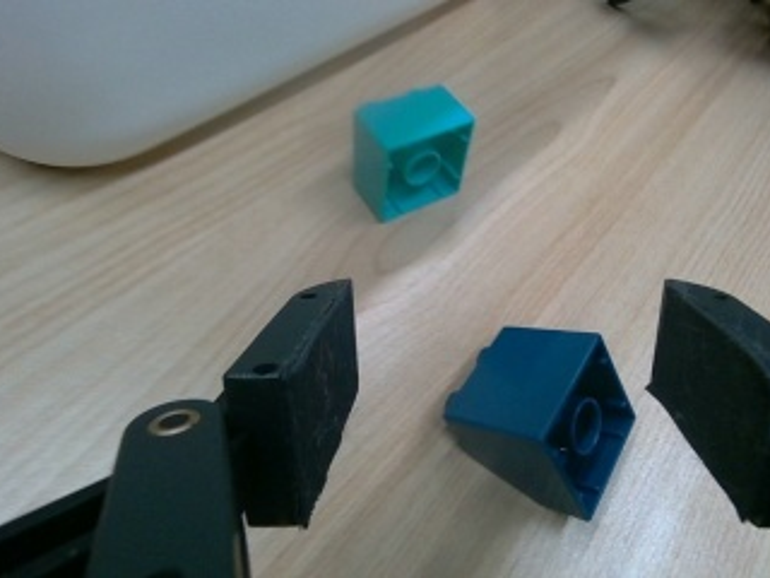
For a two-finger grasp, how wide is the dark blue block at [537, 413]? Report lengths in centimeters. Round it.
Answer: 4 cm.
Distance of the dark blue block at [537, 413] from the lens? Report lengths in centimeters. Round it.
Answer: 11 cm.
